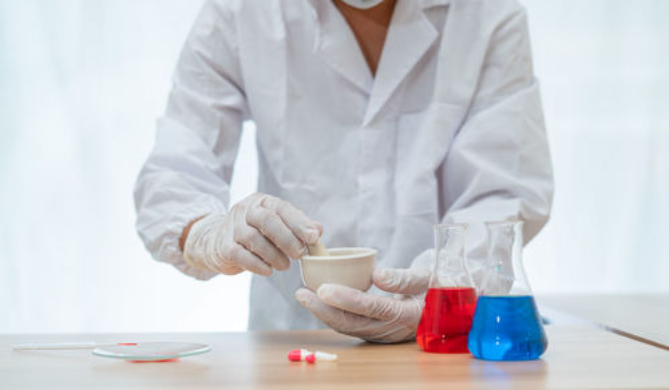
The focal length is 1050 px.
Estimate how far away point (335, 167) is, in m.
1.610
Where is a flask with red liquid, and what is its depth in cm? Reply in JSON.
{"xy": [447, 295], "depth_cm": 110.5}
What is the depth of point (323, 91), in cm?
161.2
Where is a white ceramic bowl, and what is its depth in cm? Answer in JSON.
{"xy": [340, 269], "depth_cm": 116.6}
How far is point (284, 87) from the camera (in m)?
1.590
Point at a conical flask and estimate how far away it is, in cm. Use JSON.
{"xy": [506, 302], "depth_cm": 105.1}
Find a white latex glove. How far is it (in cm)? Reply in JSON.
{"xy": [250, 237], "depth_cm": 126.2}
